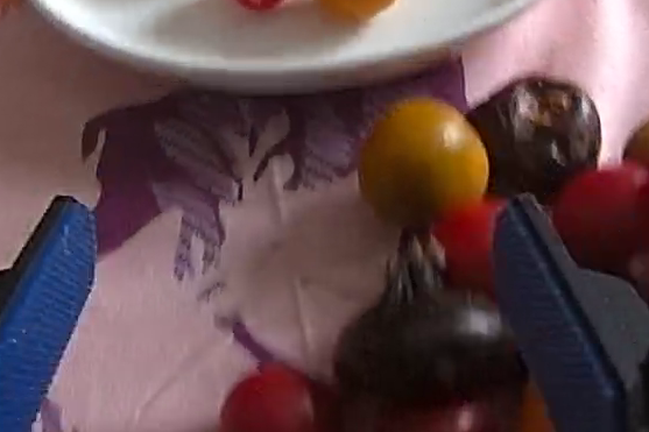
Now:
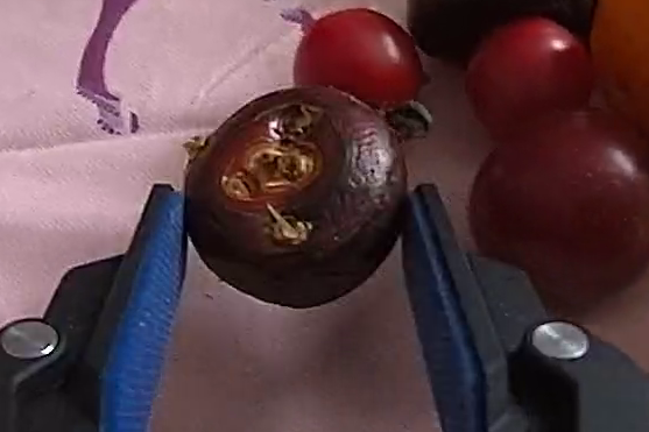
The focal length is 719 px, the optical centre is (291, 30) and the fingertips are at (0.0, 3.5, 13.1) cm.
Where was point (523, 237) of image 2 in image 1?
out of view
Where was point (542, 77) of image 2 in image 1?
out of view
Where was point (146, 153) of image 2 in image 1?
out of view
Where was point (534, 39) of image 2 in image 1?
[464, 425]
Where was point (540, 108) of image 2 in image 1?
out of view
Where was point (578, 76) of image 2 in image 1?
out of view
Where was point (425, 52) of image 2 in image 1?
[350, 401]
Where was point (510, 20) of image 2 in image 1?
[441, 402]
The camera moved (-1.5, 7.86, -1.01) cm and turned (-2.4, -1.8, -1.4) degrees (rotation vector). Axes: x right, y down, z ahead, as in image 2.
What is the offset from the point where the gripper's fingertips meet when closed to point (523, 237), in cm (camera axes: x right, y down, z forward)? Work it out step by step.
Match in image 1: out of view, so can't triangulate
Estimated depth ≈ 12.2 cm
Right of the camera ≈ 4.2 cm
Down from the camera ≈ 3.8 cm
From the fingertips = (right, down, depth) - fingertips = (4.2, 3.8, 12.2) - (0.0, 3.5, 13.1) = (4.2, 0.3, -0.9) cm
Between the fingers? maybe
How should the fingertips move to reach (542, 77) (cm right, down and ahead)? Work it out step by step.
Match in image 1: out of view, so can't triangulate
Estimated depth ≈ 14.5 cm
Right of the camera ≈ 5.3 cm
Down from the camera ≈ 1.0 cm
From the fingertips = (right, down, depth) - fingertips = (5.3, 1.0, 14.5) - (0.0, 3.5, 13.1) = (5.3, -2.5, 1.4) cm
Between the fingers? no
